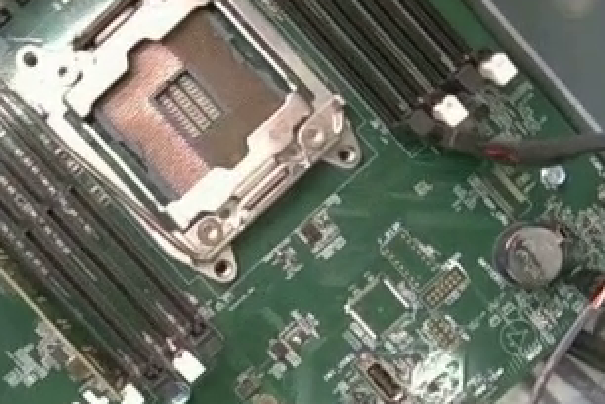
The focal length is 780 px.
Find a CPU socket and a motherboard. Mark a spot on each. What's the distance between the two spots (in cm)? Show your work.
CPU socket: at (178, 96), depth ≈ 25.8 cm
Motherboard: at (24, 204), depth ≈ 26.0 cm
Gap across the image ≈ 6.3 cm
Depth gap = 26.0 - 25.8 = 0.2 cm
Distance = √(gap across the image² + depth gap²) = √(6.3² + 0.2²) = 6.3 cm
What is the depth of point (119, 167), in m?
0.259
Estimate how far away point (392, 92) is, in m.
0.259
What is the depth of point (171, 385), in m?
0.244
